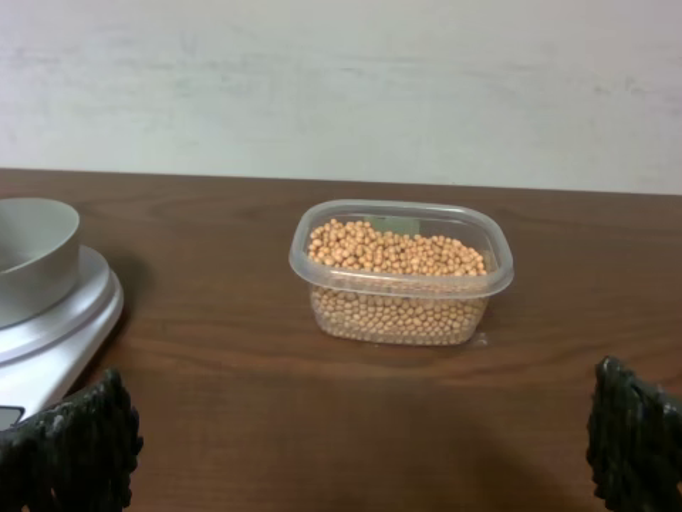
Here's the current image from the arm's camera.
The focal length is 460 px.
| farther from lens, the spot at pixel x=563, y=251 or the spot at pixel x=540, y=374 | spot at pixel x=563, y=251 |
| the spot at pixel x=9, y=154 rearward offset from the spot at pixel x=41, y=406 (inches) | 13.4 |
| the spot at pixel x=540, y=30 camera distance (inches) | 20.3 |
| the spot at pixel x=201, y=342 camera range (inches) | 13.9 |
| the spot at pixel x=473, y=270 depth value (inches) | 13.5 |
